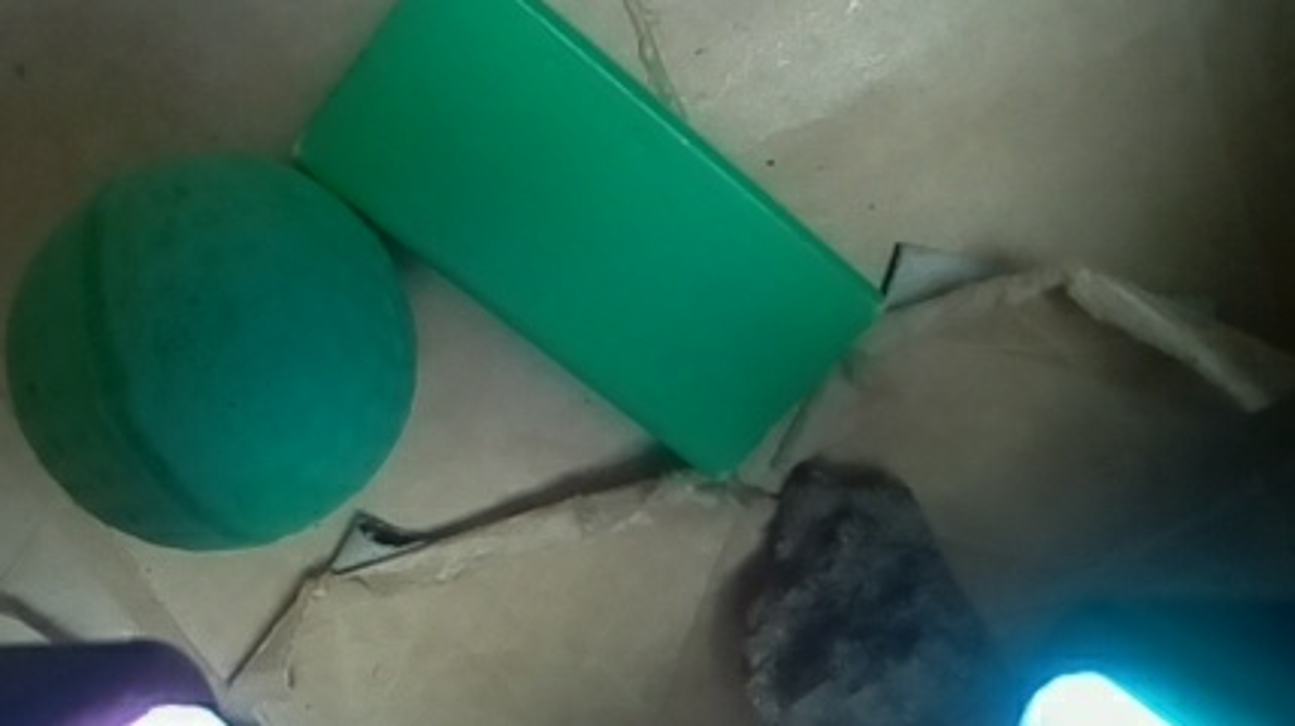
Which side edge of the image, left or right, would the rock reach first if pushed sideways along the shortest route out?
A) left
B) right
B)
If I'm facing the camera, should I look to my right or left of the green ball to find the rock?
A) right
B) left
B)
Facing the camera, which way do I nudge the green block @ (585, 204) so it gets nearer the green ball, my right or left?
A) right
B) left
A)
